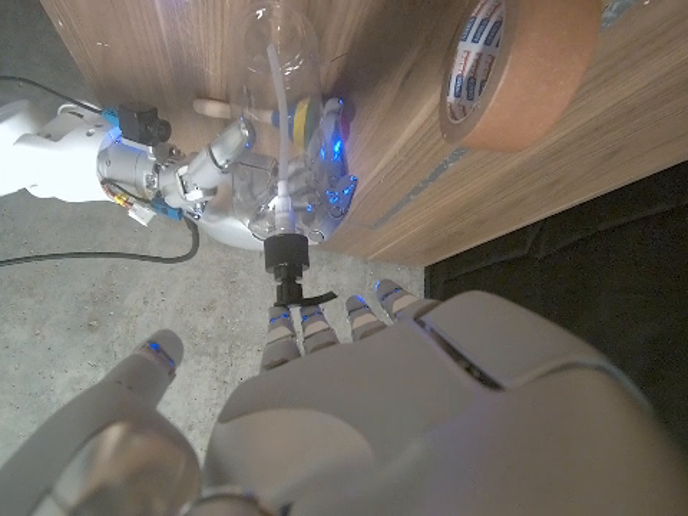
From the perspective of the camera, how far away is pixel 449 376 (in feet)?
0.213

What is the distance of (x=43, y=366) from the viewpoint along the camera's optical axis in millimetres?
668

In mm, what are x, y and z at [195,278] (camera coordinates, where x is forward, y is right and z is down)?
(822, -398, 51)

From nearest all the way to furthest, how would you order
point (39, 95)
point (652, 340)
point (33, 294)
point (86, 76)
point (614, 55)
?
point (614, 55), point (86, 76), point (652, 340), point (33, 294), point (39, 95)

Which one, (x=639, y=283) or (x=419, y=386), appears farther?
(x=639, y=283)

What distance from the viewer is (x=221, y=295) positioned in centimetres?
83.1

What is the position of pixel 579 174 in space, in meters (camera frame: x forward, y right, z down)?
(0.440, 0.297, -0.097)

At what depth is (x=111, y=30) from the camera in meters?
0.294

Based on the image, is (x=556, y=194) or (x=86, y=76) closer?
(x=86, y=76)

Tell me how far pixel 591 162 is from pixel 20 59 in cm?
132.8

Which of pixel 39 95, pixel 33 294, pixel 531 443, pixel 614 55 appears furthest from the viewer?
pixel 39 95

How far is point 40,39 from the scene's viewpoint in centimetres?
85.7

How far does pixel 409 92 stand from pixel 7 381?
0.956m

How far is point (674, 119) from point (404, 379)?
448 millimetres

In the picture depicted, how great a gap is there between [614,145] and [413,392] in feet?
1.493

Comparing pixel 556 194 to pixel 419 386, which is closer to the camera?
pixel 419 386

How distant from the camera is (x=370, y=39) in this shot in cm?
28.9

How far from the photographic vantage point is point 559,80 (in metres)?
0.213

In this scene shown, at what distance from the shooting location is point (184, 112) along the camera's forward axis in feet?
1.273

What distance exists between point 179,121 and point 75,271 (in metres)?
0.599

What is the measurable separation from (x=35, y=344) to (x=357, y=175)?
81.1 centimetres

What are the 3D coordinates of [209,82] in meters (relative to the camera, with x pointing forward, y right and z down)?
(0.342, -0.147, -0.176)

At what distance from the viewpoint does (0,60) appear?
2.651ft
